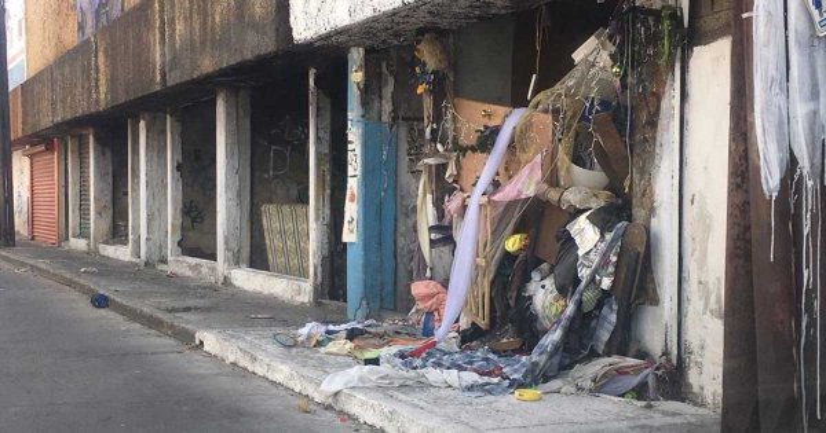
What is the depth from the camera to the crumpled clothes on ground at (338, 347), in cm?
801.6
